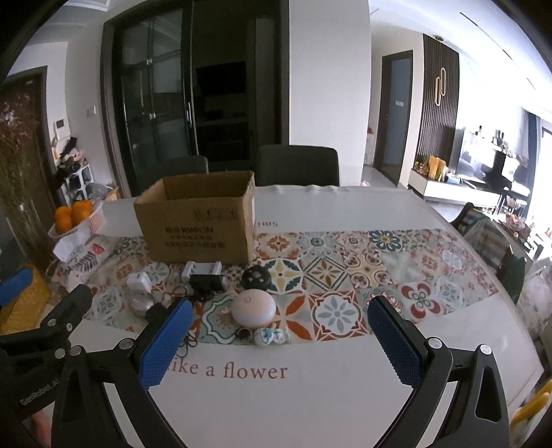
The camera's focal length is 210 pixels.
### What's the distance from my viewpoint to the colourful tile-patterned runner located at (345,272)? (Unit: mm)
411 millimetres.

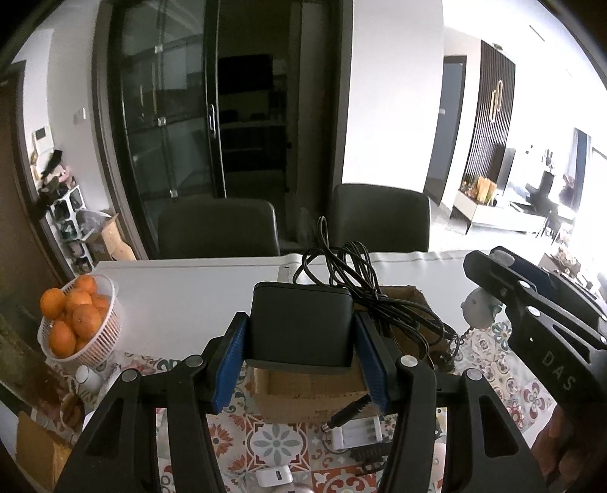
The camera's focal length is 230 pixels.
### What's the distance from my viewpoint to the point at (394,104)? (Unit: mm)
1039 millimetres.

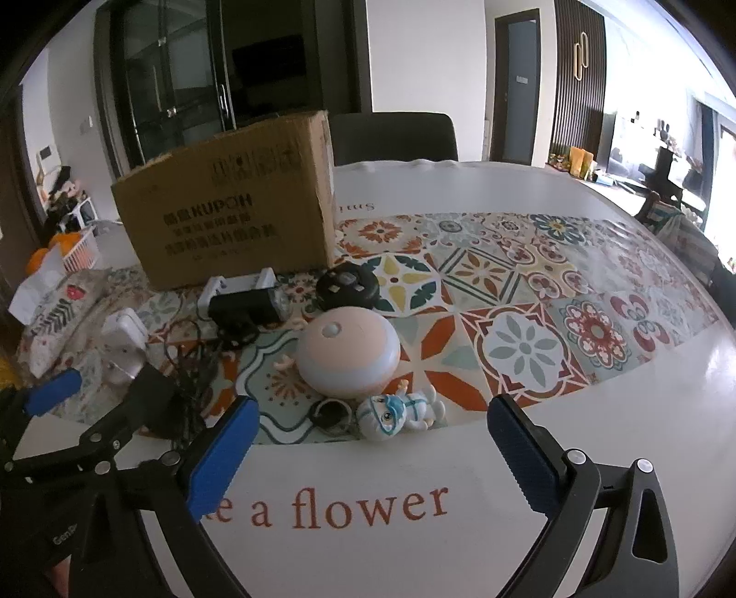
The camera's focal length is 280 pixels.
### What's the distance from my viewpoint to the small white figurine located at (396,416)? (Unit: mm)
148 millimetres.

